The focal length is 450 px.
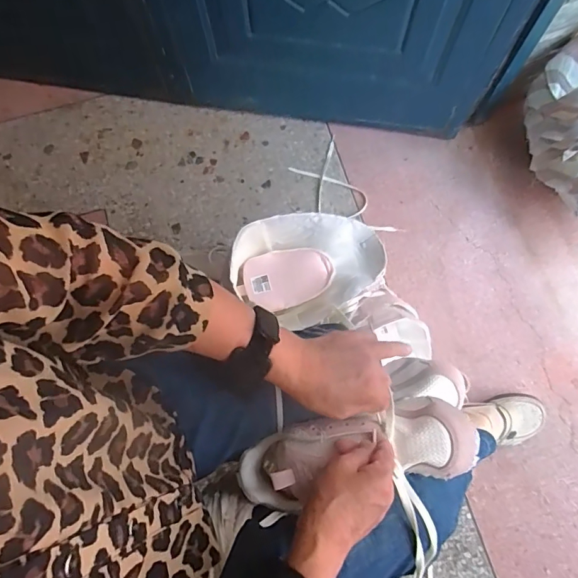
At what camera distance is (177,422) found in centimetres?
43.6

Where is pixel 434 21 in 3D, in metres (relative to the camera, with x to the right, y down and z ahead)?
(0.260, -0.479, 0.801)

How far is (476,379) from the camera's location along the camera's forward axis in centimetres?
92.2

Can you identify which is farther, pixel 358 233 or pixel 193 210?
pixel 193 210

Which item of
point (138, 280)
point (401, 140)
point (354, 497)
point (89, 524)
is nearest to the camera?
point (89, 524)

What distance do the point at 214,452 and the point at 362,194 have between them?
0.73 metres

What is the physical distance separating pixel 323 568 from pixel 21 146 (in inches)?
47.27

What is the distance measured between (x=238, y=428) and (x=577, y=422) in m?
0.80

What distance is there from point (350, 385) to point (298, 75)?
2.484 ft

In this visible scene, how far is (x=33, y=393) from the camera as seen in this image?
249mm

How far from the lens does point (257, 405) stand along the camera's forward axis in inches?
18.32

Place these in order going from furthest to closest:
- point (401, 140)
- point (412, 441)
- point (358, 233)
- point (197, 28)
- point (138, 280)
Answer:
1. point (401, 140)
2. point (197, 28)
3. point (358, 233)
4. point (412, 441)
5. point (138, 280)

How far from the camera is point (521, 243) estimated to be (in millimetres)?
1041

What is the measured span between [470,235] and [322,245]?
531mm

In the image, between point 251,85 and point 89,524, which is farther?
point 251,85

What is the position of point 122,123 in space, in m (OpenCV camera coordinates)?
(-0.405, -0.402, 1.088)

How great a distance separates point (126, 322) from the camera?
33.1 centimetres

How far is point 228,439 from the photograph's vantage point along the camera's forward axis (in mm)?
479

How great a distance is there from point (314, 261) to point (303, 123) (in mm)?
571

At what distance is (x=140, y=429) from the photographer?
1.168ft

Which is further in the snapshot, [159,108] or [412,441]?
[159,108]

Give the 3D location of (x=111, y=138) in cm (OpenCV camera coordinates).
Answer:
(-42.8, -36.2, 107.9)

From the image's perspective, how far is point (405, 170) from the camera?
1.07m
